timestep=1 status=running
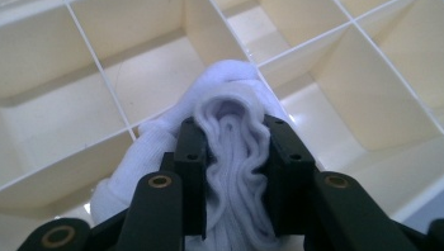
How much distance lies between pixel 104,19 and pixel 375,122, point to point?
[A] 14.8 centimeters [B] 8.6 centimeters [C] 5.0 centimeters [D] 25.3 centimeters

[A]

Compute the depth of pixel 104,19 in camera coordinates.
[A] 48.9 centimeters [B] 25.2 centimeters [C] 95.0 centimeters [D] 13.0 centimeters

[D]

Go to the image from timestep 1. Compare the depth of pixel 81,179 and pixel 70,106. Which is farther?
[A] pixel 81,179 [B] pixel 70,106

[B]

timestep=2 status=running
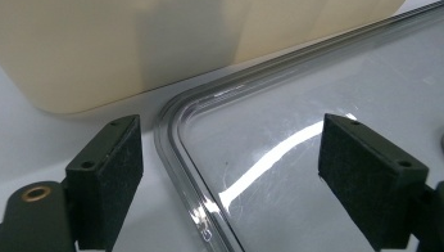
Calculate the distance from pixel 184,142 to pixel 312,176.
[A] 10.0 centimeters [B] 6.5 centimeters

[B]

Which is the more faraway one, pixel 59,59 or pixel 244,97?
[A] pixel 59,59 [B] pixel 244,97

[B]

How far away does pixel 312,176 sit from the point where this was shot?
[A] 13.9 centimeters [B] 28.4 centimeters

[A]

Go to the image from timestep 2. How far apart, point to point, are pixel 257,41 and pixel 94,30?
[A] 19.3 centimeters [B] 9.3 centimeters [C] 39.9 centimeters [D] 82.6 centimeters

[B]

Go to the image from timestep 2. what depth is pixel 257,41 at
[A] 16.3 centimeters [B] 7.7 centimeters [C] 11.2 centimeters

[A]

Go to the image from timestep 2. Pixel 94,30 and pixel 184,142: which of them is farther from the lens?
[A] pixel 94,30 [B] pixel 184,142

[B]

